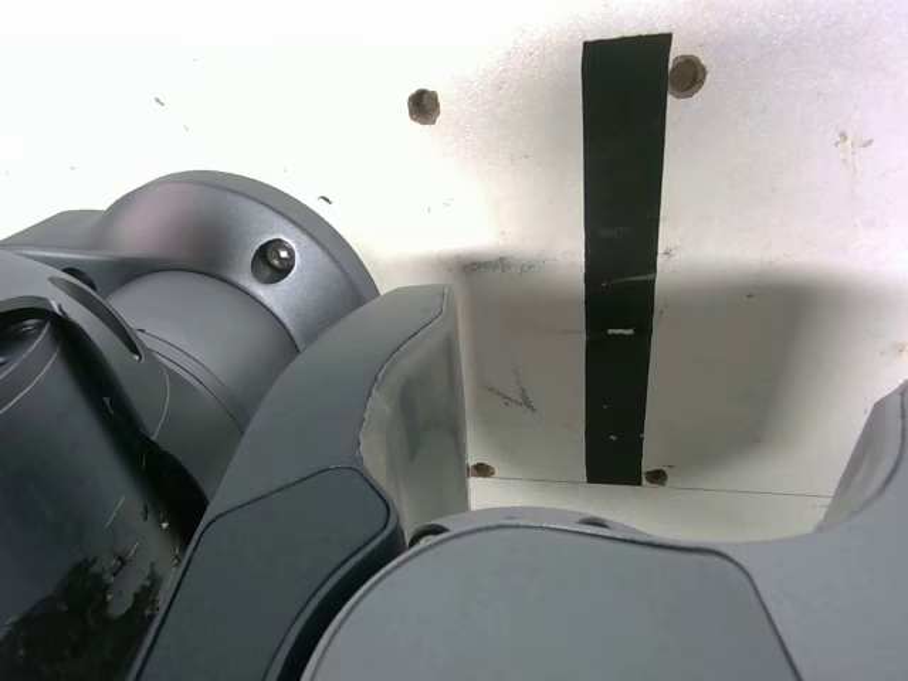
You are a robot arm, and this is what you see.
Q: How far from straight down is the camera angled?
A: 36 degrees.
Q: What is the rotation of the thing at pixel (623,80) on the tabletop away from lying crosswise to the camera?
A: 82 degrees.
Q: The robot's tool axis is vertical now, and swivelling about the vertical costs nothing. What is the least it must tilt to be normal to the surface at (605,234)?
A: 1 degree.
